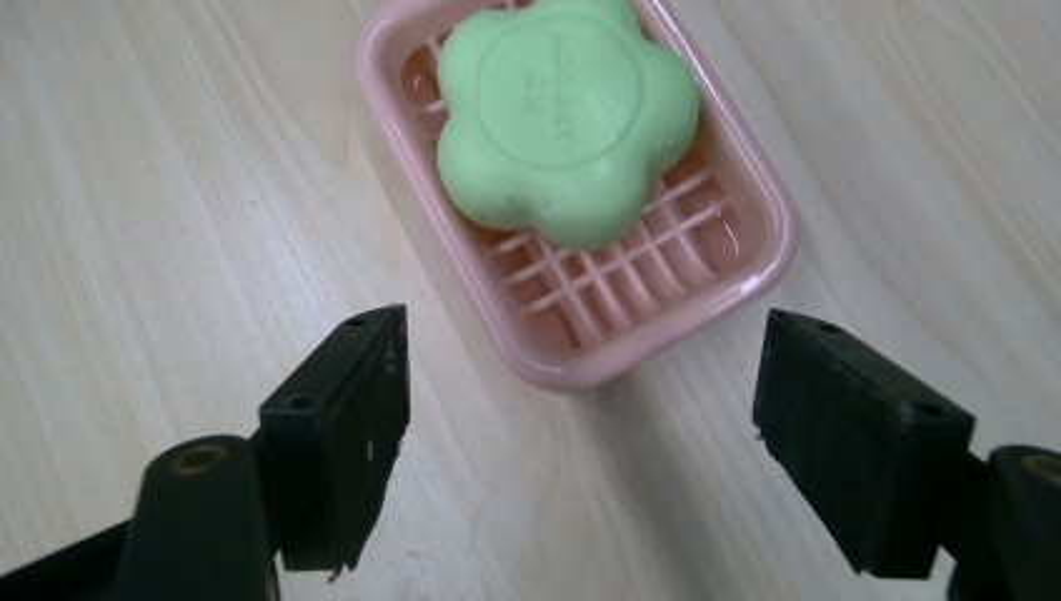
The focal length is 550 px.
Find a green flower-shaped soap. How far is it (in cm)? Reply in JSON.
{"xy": [571, 98], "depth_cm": 12.4}
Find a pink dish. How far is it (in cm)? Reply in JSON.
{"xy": [584, 311], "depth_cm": 15.3}
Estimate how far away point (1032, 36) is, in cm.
16.6
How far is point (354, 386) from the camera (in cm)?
7.3
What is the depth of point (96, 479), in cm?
17.8
